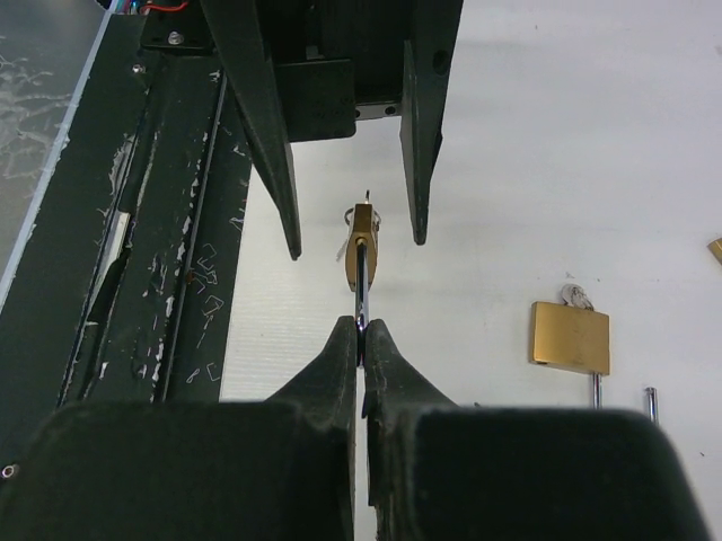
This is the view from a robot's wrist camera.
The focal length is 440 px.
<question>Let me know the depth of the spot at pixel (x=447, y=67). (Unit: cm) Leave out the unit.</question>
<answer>18.8</answer>
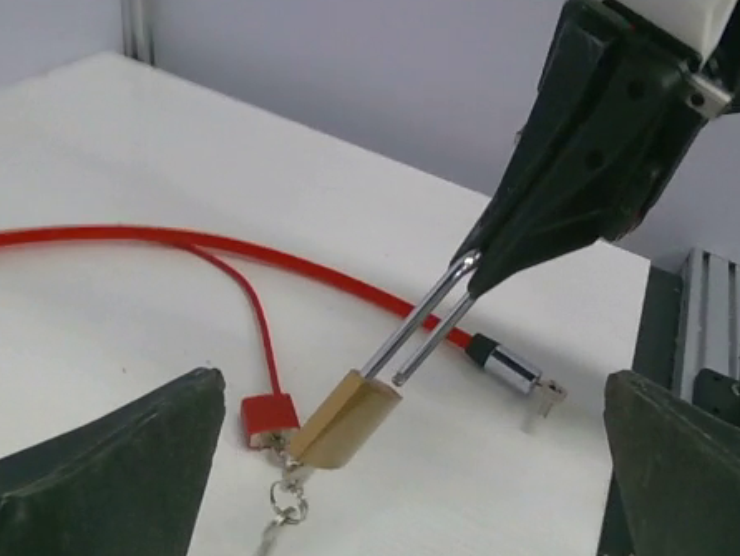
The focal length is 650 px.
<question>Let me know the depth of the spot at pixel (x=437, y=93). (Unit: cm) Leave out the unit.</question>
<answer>73.0</answer>
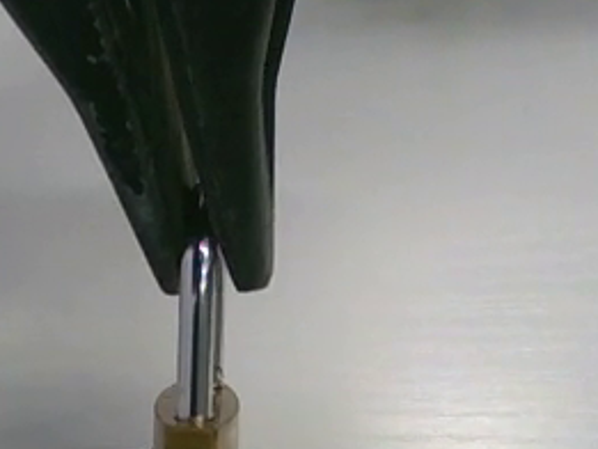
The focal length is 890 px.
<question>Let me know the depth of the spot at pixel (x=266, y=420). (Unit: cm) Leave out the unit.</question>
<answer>16.7</answer>
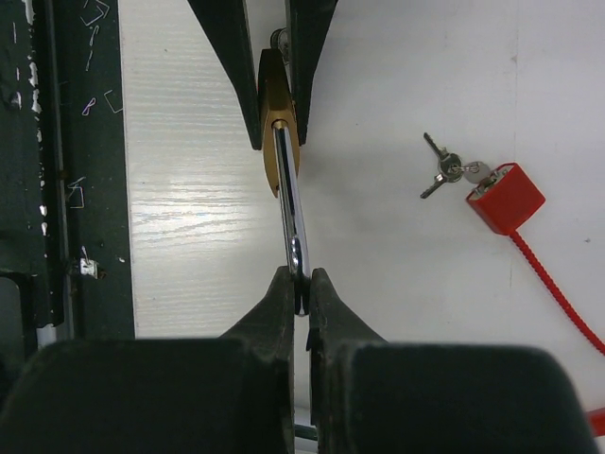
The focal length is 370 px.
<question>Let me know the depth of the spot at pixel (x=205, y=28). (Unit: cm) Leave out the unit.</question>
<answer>13.6</answer>
